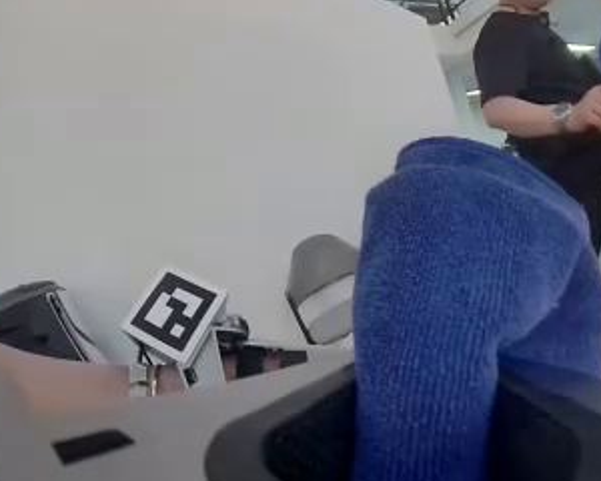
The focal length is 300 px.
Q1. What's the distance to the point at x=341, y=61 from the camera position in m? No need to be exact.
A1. 1.6

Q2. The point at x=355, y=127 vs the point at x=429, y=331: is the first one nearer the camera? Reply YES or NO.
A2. NO

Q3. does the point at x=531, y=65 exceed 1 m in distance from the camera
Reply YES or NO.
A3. NO

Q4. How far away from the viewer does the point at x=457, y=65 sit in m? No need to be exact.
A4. 3.9

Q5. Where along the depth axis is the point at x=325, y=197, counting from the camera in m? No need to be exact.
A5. 1.7

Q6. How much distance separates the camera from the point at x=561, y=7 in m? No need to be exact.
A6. 1.9

